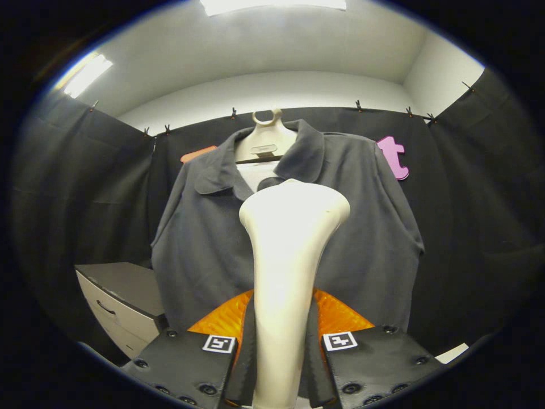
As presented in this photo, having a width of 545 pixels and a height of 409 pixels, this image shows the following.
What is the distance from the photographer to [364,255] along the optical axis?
8.57 inches

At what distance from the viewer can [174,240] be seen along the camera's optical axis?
0.299 metres

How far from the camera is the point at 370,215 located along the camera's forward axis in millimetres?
232

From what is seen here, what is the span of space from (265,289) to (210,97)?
2225 mm

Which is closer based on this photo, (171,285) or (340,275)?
(340,275)

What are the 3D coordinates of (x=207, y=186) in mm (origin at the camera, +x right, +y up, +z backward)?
(-114, 36, -311)

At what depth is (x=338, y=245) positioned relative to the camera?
233mm

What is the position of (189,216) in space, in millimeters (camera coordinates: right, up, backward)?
(-147, -22, -308)

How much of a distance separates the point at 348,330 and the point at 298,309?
0.110 feet

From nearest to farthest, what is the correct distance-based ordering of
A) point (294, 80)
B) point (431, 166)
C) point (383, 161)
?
point (383, 161), point (431, 166), point (294, 80)

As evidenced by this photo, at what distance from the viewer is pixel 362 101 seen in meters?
1.403

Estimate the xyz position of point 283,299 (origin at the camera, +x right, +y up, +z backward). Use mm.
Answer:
(6, -63, -95)

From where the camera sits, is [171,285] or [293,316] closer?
[293,316]

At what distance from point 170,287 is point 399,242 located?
373mm

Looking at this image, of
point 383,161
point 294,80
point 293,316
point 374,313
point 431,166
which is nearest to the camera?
point 293,316

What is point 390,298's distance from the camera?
0.184 m

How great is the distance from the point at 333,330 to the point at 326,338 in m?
0.012

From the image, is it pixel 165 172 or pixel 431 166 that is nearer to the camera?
pixel 431 166

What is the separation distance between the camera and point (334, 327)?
0.072 m

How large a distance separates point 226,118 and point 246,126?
209 millimetres

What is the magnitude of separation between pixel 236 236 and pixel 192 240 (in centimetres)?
8.7

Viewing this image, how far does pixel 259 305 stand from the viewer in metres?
0.098

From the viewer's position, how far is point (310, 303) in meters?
0.099
